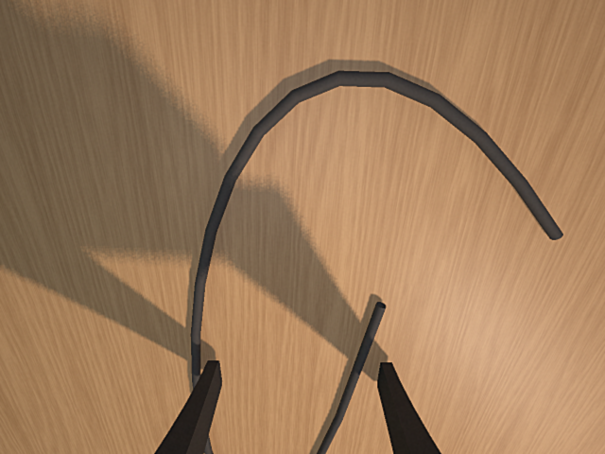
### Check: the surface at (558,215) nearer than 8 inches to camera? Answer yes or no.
Yes.

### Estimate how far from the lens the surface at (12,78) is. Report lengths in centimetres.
8.7 centimetres.

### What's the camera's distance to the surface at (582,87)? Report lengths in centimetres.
8.3 centimetres.

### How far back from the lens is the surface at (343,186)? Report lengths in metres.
0.097 metres.

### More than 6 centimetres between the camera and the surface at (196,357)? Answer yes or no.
Yes.

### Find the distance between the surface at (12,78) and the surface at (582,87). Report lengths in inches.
6.5 inches.

